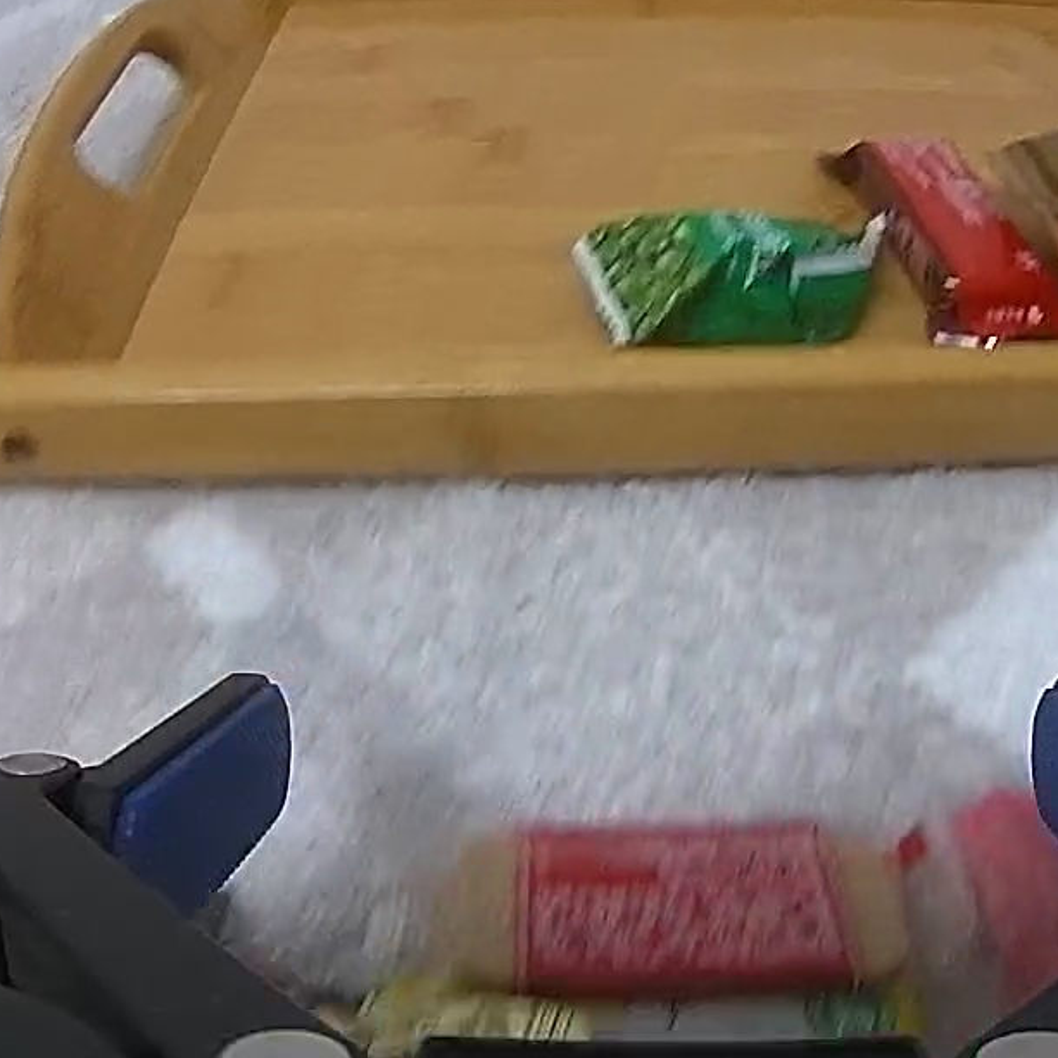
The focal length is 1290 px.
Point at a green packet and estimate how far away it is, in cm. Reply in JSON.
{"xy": [722, 278], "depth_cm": 25.5}
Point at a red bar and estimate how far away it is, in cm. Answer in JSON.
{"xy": [963, 240], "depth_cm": 27.9}
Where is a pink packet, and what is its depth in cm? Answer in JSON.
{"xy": [998, 879], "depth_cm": 17.7}
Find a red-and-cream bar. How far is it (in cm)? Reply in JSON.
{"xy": [679, 905], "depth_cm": 17.6}
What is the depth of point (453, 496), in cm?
24.8
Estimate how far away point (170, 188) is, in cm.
31.4
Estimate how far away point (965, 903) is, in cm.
18.2
